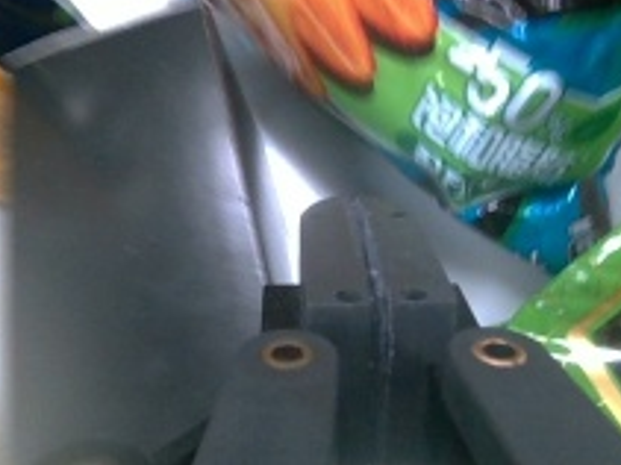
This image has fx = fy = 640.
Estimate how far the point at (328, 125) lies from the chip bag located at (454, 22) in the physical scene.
7.5 cm
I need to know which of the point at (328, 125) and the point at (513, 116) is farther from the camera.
the point at (328, 125)
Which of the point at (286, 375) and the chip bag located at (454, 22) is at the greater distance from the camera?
the chip bag located at (454, 22)
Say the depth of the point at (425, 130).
12.7 cm
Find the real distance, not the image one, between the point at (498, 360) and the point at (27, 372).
8.3 cm
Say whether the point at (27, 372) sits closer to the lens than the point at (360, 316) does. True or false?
false
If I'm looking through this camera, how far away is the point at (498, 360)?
7.0 cm
